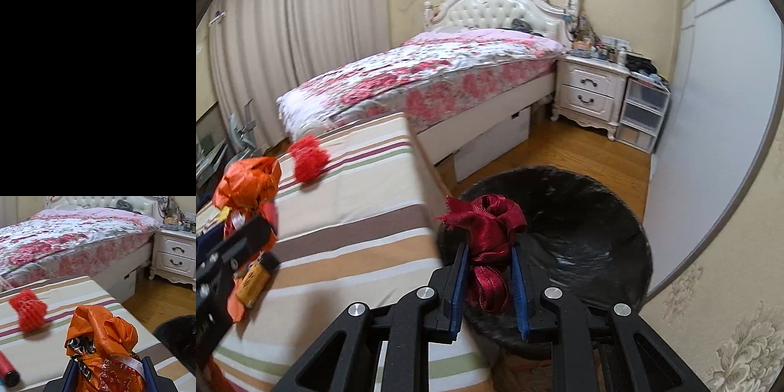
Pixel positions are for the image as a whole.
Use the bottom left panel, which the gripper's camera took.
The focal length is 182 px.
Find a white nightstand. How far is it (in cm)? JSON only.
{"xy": [179, 255], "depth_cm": 160.0}
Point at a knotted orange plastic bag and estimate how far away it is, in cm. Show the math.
Position in the image: (104, 360)
Endpoints: (77, 367), (142, 365)
Span in the image = sqrt((142 - 77)**2 + (367 - 365)**2) = 65 px
Real span ~ 3.9 cm
Distance = focal length * real span / span in the image = 182 * 3.9 / 65 = 10.9 cm
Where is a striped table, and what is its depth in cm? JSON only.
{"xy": [53, 351], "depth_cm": 23.8}
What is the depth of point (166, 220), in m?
1.732
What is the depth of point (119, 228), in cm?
111.2
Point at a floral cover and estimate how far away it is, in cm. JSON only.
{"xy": [53, 245], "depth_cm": 73.3}
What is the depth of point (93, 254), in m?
0.907
